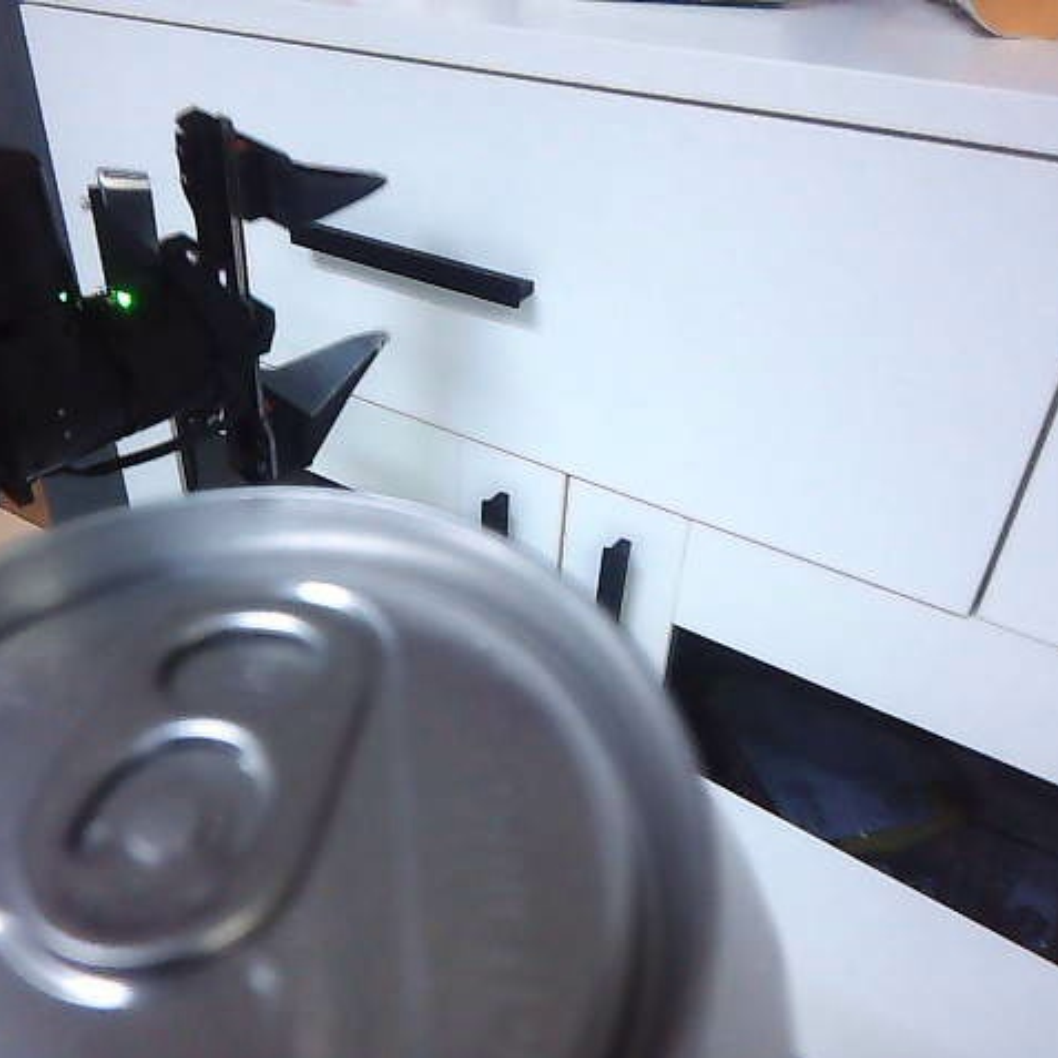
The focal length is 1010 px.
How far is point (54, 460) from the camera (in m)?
0.37
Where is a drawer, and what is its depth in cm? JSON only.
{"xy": [784, 338], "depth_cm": 43.2}
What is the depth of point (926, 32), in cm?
41.9
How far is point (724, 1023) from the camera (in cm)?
41.7
